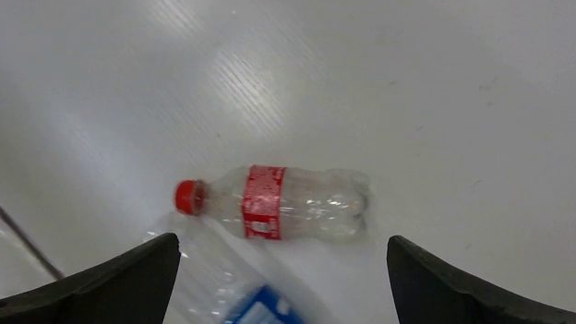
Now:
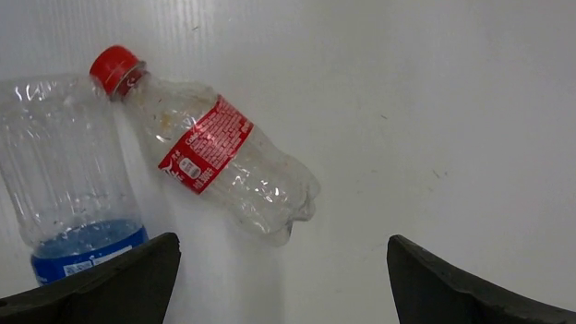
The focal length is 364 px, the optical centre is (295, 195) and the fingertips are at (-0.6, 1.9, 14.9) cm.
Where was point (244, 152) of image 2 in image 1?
[287, 191]
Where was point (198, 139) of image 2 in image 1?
[251, 205]
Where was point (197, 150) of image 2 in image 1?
[255, 212]
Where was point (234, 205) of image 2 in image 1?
[314, 232]
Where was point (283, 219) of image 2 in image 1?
[351, 218]
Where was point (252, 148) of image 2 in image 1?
[292, 184]
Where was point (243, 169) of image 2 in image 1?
[294, 203]
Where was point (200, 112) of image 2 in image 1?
[244, 186]
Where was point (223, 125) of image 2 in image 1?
[262, 184]
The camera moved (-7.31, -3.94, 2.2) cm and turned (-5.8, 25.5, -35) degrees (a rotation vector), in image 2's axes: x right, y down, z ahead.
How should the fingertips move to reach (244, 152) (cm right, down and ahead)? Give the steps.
Same point in image 1: (287, 191)
Lens distortion: small
Without the rotation = (287, 191) rotated by (5.8, -25.5, 35) degrees = (138, 96)
Shift in x = 138 - 244 = -106 px
Pixels from centre = 138 - 295 = -157 px
Depth = (focal length · move right - pixels from centre · move ahead) / shift = (364 · (-7.31) - (-157) · 2.2) / (-106) = (-2660.84 - (-345.4)) / (-106) = -2315.44 / (-106) = 21.8 cm
Right of the camera = (x - centre x) · depth / focal length = (244 - 295) · 21.8 / 364 = -3.1 cm
Down from the camera = (y - centre y) · depth / focal length = (152 - 195) · 21.8 / 364 = -2.6 cm
Offset = (right, down, depth) - fingertips = (-3.1, -2.6, 21.8) - (-0.6, 1.9, 14.9) = (-2.5, -4.5, 6.9) cm
Between the fingers? no
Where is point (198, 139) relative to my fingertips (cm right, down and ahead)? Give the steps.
Same point in image 1: (251, 205)
Lens distortion: small
Without the rotation = (251, 205) rotated by (5.8, -25.5, 35) degrees = (90, 82)
Shift in x = 90 - 198 = -108 px
Pixels from centre = 90 - 295 = -205 px
Depth = (focal length · move right - pixels from centre · move ahead) / shift = (364 · (-7.31) - (-205) · 2.2) / (-108) = (-2660.84 - (-451)) / (-108) = -2209.84 / (-108) = 20.5 cm
Right of the camera = (x - centre x) · depth / focal length = (198 - 295) · 20.5 / 364 = -5.5 cm
Down from the camera = (y - centre y) · depth / focal length = (139 - 195) · 20.5 / 364 = -3.2 cm
Offset = (right, down, depth) - fingertips = (-5.5, -3.2, 20.5) - (-0.6, 1.9, 14.9) = (-4.9, -5.1, 5.6) cm
Between the fingers? no
